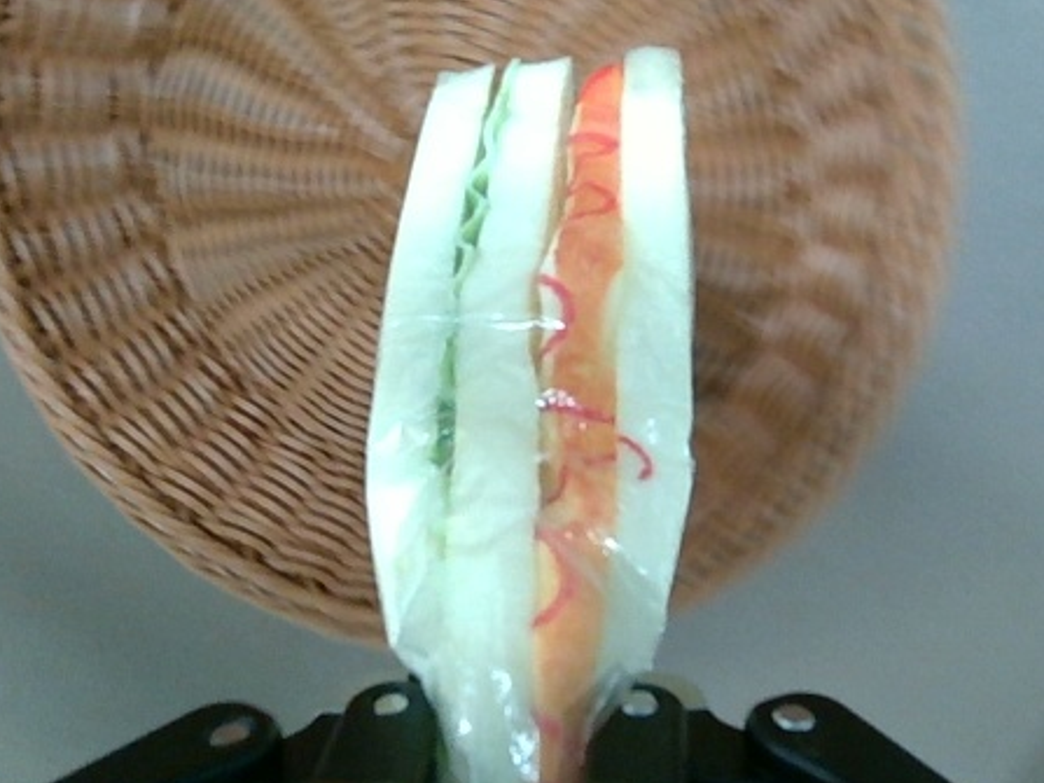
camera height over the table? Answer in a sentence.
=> The camera is 12.1 in above the table.
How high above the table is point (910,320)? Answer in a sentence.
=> Measured up from the table, point (910,320) is at 2.4 in.
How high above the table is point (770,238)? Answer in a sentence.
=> Point (770,238) is 0.6 in above the table.
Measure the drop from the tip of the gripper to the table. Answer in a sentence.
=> The fingertips are 6.3 in off the table.
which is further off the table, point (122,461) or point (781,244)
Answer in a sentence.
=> Of point (122,461) and point (781,244), point (122,461) is higher.
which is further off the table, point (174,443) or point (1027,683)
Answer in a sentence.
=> The one that's higher is point (174,443).
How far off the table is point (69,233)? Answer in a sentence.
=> Relative to the table, the height of point (69,233) is 1.4 in.
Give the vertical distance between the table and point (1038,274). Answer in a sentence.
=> Measured up from the table, point (1038,274) is at 0.0 in.
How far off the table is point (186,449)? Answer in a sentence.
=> Point (186,449) is 1.5 in above the table.
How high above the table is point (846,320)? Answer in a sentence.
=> Relative to the table, the height of point (846,320) is 1.8 in.
